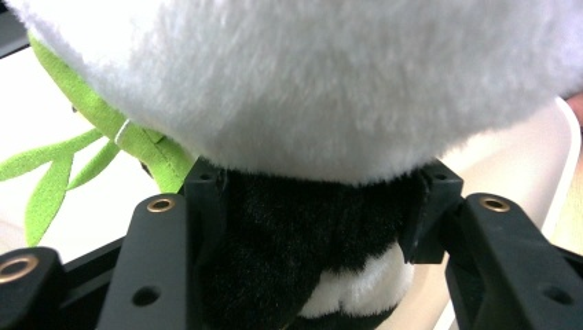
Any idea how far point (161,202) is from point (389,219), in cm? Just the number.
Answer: 6.0
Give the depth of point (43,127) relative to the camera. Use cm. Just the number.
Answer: 19.2
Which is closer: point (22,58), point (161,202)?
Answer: point (161,202)
